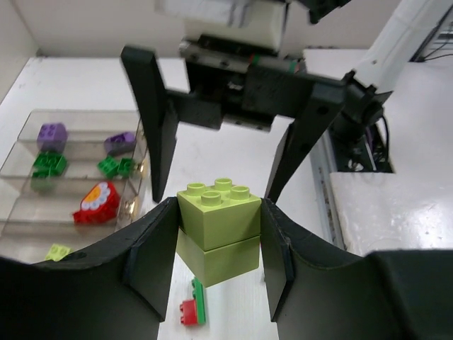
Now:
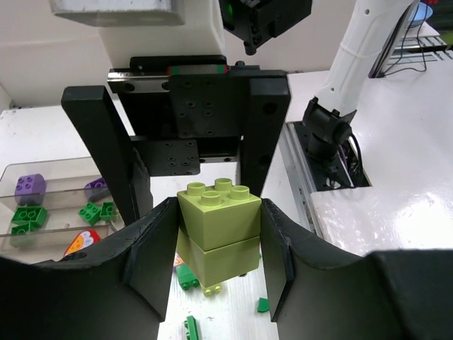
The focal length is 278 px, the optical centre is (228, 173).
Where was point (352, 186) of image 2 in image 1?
[374, 170]
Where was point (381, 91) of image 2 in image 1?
[419, 76]
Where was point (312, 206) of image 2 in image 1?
[330, 186]
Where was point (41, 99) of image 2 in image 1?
[67, 50]
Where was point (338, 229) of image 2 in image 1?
[354, 211]
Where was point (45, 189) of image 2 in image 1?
[67, 139]
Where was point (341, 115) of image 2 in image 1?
[377, 92]
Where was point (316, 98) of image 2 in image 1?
[352, 72]
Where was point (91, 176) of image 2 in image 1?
[112, 131]
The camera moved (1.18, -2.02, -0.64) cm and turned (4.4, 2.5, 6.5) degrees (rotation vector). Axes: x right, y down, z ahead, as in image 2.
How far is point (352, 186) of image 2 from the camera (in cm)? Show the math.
In image 1: (374, 170)
Lens distortion: small
Without the rotation = (374, 170) rotated by (-4.4, -2.5, -6.5) degrees = (359, 176)
Disparity in y = 176 − 186 = -10 px
Pixels from centre = 176 − 173 = 3 px
Depth = (focal length × move down − pixels from centre × move ahead) / disparity = (278 × (-2.02) − 3 × (-0.64)) / (-10) = (-561.56 − (-1.92)) / (-10) = -559.64 / (-10) = 56.0 cm
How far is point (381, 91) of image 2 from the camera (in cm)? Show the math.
In image 1: (419, 76)
Lens distortion: small
Without the rotation = (419, 76) rotated by (-4.4, -2.5, -6.5) degrees = (387, 83)
Disparity in y = 83 − 91 = -8 px, too small to triangulate
Depth ≈ 74.6 cm
